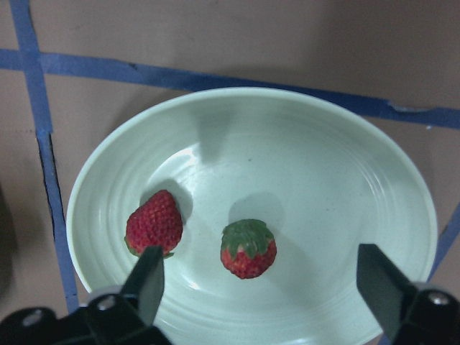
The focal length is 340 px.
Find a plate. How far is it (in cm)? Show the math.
Position in the image: (283, 158)
Opposite edges: (67, 216), (435, 216)
Apparent span = 435 − 67 = 368 px
Physical span ≈ 18.2 cm
Distance = focal length × physical span ÷ apparent span = 340 × 18.2 ÷ 368 = 16.8 cm
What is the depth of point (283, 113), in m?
0.150
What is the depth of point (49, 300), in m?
0.250
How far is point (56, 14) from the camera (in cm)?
15.0
